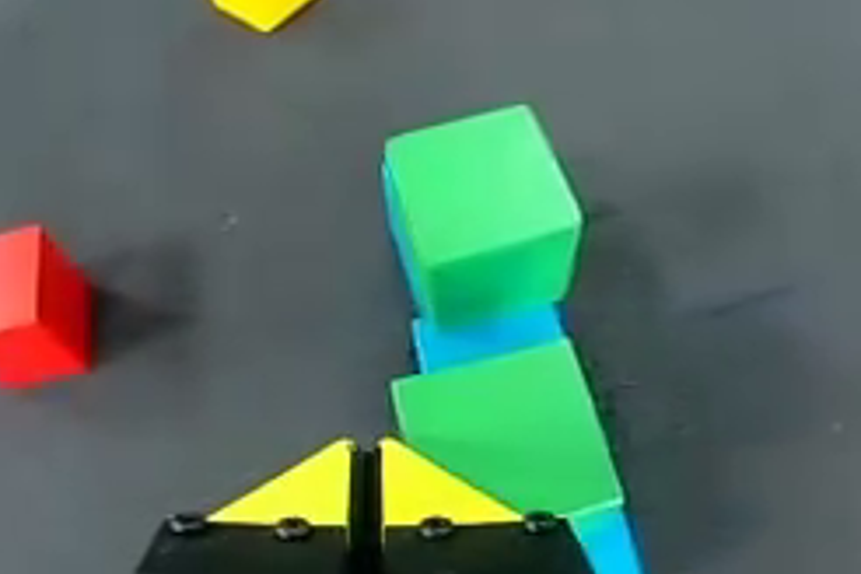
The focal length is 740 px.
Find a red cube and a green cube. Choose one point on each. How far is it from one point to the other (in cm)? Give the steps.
Red cube: pixel (15, 302), depth ≈ 16.4 cm
Green cube: pixel (484, 215), depth ≈ 13.2 cm
Gap in the image plane ≈ 11.2 cm
Depth gap = 16.4 - 13.2 = 3.2 cm
Distance = √(gap in the image plane² + depth gap²) = √(11.2² + 3.2²) = 11.6 cm
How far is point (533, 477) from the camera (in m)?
0.10
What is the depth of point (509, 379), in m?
0.11
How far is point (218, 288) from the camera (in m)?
0.20
